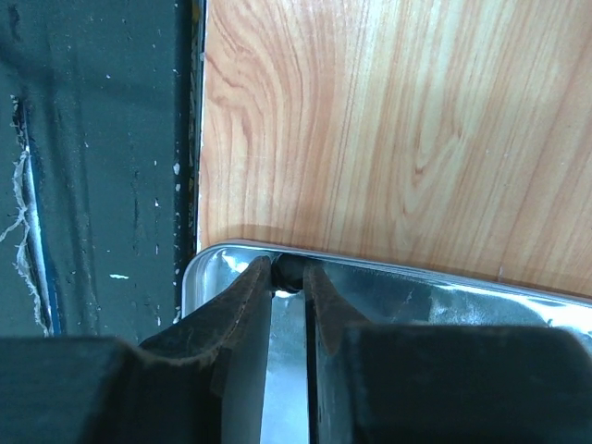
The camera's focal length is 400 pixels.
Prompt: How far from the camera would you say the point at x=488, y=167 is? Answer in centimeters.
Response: The depth is 13.3 centimeters.

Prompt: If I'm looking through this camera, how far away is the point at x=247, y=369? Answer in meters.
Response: Close to 0.084 meters.

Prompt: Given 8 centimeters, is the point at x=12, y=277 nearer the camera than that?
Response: No

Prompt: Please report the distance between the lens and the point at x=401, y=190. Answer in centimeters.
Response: 14.1 centimeters, roughly.

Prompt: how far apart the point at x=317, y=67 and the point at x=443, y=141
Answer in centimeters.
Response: I'd say 4.9 centimeters.

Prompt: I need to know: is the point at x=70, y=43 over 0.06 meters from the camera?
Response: Yes

